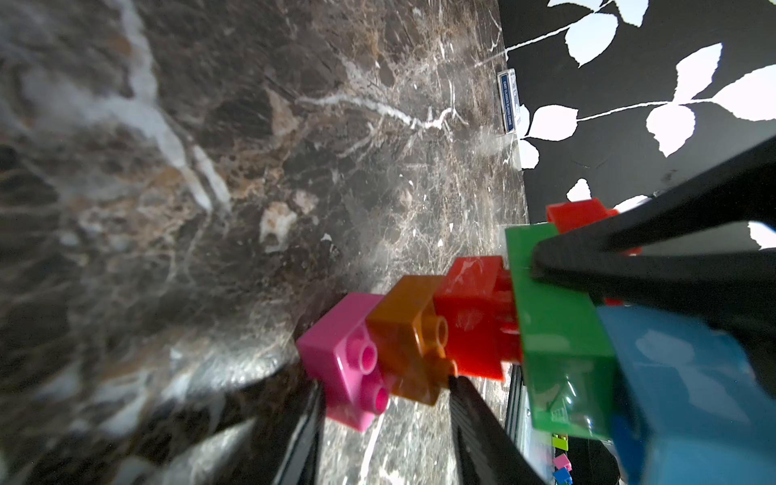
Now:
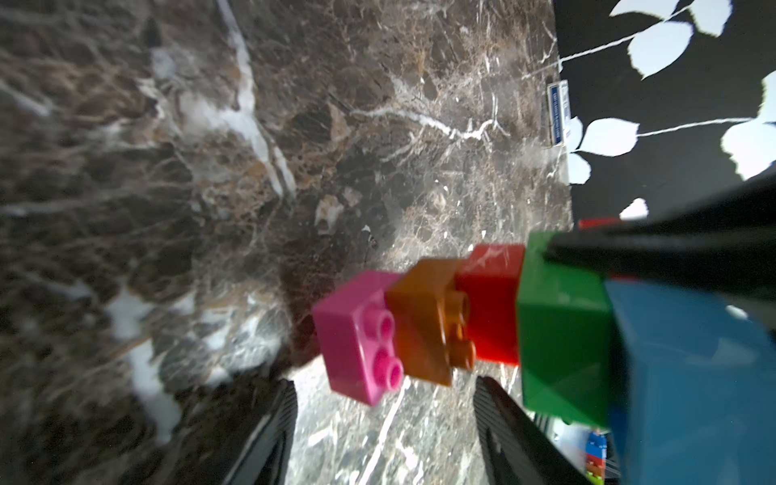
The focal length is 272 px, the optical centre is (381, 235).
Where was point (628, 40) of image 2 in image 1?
[565, 30]
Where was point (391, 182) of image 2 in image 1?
[352, 181]
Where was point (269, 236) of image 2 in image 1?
[196, 264]
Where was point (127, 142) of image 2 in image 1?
out of view
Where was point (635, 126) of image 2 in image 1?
[575, 112]
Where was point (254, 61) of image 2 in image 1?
[151, 30]
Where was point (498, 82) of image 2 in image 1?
[453, 69]
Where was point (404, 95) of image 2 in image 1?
[358, 80]
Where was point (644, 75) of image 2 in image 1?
[580, 64]
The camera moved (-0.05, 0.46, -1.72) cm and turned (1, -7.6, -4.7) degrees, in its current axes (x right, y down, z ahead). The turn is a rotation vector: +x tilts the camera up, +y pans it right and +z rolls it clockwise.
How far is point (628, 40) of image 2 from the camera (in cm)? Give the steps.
Match in image 1: (565, 30)
Lens distortion: small, but non-square pixels can throw off triangulation
Depth: about 50.5 cm
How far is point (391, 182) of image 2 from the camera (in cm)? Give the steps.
Match in image 1: (352, 181)
Lens distortion: small
Without the rotation = (352, 181) rotated by (-1, 7.6, 4.7) degrees = (392, 185)
Parallax in y = 185 - 182 = 3 px, too small to triangulate
Depth: about 14.4 cm
